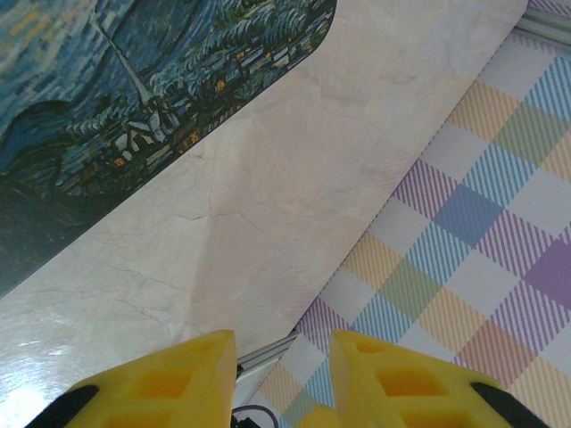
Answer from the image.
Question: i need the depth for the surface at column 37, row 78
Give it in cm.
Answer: 6.7 centimetres

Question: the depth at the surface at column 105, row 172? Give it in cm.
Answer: 9.1 centimetres

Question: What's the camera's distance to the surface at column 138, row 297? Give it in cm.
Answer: 26.4 centimetres

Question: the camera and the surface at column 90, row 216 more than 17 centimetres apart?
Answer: nope

